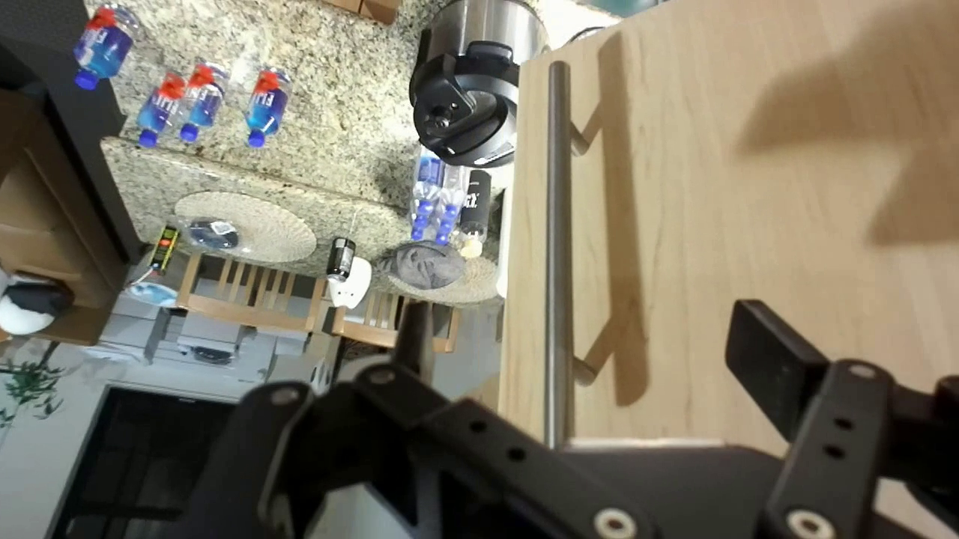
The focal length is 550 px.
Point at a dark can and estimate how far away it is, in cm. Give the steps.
Location: (345, 248)
Edges: (335, 279), (346, 238)
Size in pixels = sqrt((346 - 335)^2 + (279 - 238)^2) = 42 px
True size ≈ 12.2 cm
Distance from the camera = focal length * true size / size in pixels = 550 * 12.2 / 42 = 159.8 cm
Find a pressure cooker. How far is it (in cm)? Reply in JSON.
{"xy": [484, 34], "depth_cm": 88.8}
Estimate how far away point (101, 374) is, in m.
4.350
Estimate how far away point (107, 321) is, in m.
3.969
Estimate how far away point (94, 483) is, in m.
4.188
